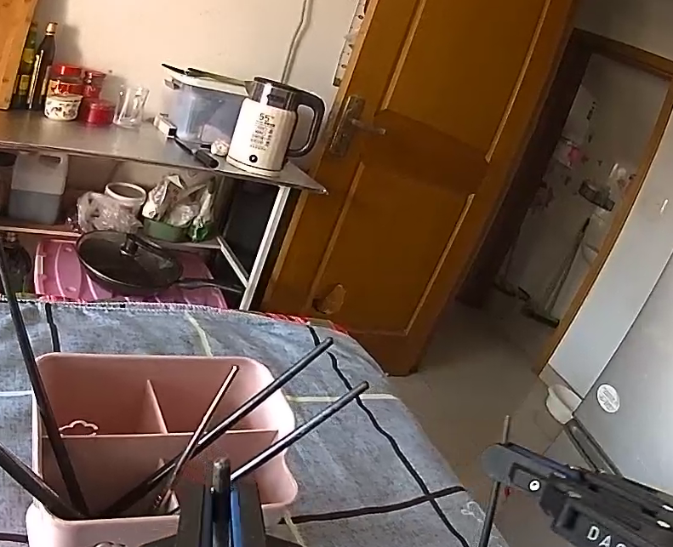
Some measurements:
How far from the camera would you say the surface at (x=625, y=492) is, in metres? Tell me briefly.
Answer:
From the viewpoint of this photo, the surface at (x=625, y=492) is 0.227 meters away.
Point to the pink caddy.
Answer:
(x=146, y=499)
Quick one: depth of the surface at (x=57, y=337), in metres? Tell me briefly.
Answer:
The range from the camera to the surface at (x=57, y=337) is 0.470 meters.
